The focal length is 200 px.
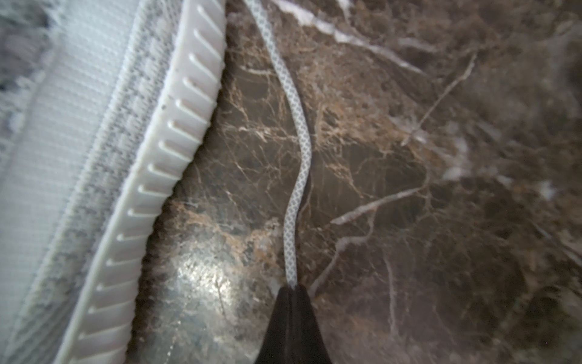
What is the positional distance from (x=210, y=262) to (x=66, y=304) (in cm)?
4.8

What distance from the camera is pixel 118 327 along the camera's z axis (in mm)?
85

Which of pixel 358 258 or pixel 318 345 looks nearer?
pixel 318 345

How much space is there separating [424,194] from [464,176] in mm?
20

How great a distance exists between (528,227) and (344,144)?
94 mm

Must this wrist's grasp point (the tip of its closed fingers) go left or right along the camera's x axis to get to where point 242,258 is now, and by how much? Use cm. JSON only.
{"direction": "left", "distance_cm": 2.3}

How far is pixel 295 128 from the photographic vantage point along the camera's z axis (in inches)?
3.80

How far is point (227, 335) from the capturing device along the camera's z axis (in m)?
0.100

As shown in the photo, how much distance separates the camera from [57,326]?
0.217ft

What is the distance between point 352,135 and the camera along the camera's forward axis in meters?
0.096

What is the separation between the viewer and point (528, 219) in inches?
3.78

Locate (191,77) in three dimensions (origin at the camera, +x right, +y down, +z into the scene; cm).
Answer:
(-3.8, -3.8, 7.9)

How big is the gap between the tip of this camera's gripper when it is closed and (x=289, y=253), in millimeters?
19

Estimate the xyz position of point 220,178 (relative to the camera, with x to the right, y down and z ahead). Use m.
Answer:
(-0.033, -0.002, 0.098)

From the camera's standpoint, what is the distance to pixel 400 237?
0.319 feet

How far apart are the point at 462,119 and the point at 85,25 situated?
0.481ft

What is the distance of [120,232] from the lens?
7.7 cm

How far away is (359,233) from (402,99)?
0.062 m

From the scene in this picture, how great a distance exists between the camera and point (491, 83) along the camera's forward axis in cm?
9.4

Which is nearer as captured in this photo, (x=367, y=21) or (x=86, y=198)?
(x=86, y=198)

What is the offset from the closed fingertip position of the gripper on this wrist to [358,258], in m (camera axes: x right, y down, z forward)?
(0.033, -0.016, 0.003)

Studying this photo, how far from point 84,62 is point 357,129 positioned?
101mm

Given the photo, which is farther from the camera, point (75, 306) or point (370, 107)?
point (370, 107)

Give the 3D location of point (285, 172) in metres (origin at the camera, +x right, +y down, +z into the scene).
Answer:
(-0.001, -0.004, 0.097)

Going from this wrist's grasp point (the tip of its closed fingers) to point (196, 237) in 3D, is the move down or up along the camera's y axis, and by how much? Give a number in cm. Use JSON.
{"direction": "up", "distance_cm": 2.6}
